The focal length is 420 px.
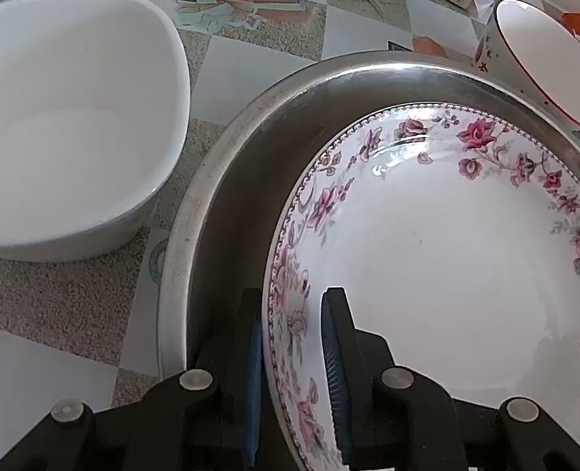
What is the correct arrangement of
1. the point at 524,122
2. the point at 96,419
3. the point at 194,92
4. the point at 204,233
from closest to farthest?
the point at 96,419
the point at 204,233
the point at 524,122
the point at 194,92

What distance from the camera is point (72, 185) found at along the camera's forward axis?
0.167 meters

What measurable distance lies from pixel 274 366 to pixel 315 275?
4.2cm

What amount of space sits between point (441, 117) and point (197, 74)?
12.8 centimetres

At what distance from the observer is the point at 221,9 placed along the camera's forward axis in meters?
0.231

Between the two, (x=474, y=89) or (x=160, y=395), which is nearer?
(x=160, y=395)

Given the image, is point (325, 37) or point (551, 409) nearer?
point (551, 409)

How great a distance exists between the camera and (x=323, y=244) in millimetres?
143

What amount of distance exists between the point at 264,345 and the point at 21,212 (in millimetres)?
129

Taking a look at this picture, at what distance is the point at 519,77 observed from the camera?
0.190 metres

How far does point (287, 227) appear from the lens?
121 millimetres

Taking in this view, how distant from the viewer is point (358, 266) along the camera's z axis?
150 millimetres

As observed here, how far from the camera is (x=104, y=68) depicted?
0.160 metres

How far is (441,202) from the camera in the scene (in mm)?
169

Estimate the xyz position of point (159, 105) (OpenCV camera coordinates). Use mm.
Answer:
(-47, -46, 138)

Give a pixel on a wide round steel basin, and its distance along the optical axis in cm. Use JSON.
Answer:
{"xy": [221, 204], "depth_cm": 11.8}

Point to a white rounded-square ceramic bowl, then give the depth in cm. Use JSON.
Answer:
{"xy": [38, 129], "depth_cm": 17.1}

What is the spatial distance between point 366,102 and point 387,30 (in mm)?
149

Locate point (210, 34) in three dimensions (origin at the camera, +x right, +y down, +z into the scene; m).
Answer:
(-0.047, -0.117, 0.219)
